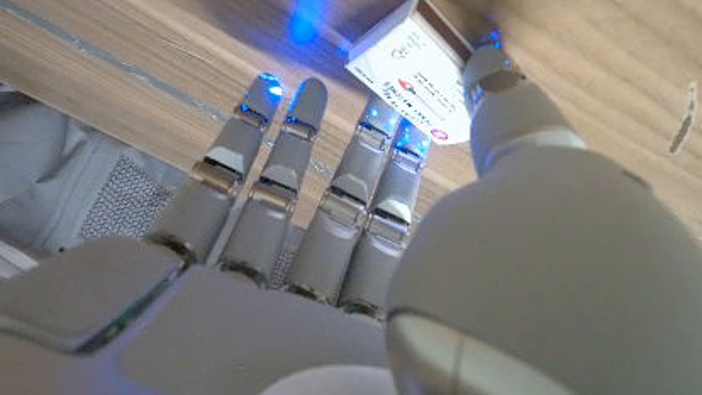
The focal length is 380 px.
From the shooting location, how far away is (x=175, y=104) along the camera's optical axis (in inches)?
11.42

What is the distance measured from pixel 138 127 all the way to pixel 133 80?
0.123 metres

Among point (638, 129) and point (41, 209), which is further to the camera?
point (41, 209)

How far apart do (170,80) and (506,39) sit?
0.217 m

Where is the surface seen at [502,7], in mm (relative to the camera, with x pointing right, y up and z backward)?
(47, 55, -121)

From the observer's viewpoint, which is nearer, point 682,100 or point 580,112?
point 682,100

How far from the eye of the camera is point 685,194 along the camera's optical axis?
17.2cm

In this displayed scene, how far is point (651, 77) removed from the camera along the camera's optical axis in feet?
0.413

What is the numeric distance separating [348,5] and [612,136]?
0.114 metres

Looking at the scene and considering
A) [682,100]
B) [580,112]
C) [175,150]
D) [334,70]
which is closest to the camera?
[682,100]

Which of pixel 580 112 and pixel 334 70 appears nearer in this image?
pixel 580 112

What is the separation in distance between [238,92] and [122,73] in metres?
0.108

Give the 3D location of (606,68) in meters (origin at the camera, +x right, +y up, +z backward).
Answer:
(0.083, 0.039, -0.128)

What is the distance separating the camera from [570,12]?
0.116m

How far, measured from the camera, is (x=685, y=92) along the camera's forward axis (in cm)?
12.7

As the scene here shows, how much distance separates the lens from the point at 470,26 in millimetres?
129

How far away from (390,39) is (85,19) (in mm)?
203

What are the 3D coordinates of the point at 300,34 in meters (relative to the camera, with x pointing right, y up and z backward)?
(-0.023, 0.066, -0.166)

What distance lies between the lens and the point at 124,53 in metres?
0.242

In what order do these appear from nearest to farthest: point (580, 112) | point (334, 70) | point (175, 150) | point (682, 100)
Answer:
point (682, 100), point (580, 112), point (334, 70), point (175, 150)

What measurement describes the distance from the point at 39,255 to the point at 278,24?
0.438 meters

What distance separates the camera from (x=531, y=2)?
0.117 meters

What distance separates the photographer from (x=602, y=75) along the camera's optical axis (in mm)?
132
